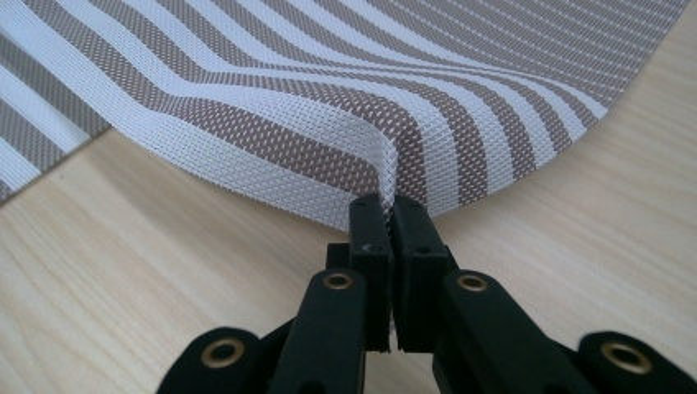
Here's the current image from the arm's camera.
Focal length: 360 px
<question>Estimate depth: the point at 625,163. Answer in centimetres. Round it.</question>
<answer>16 centimetres</answer>
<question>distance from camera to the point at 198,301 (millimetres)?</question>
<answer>126 millimetres</answer>
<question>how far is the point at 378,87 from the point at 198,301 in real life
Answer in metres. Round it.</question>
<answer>0.10 metres</answer>
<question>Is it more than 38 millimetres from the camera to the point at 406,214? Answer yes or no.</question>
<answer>yes</answer>
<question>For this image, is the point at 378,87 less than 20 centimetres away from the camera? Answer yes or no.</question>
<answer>yes</answer>
